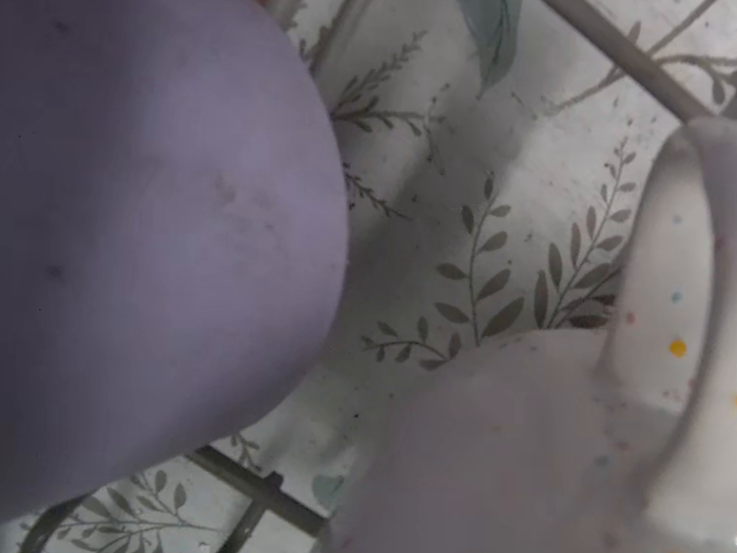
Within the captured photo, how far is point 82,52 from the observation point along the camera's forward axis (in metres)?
0.079

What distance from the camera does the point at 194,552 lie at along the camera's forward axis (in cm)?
20.5

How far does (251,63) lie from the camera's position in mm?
103

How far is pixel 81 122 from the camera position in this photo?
76 mm

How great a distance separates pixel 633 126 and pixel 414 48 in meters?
0.050

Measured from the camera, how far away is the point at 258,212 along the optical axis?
0.096m

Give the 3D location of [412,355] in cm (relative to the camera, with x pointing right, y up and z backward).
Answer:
(1.2, -1.9, -17.0)

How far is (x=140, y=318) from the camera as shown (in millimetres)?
82

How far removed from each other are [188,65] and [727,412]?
0.238ft

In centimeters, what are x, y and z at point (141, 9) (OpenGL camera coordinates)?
(-2.3, 2.8, -9.0)

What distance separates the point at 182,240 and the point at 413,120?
0.083m

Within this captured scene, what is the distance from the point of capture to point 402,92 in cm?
15.5

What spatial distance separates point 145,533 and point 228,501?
2.8 cm

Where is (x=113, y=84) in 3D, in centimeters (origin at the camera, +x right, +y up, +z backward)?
(-2.4, 1.7, -8.1)

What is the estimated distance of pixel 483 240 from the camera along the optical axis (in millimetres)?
157

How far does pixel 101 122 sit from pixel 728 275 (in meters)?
0.062

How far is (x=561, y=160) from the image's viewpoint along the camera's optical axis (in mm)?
146
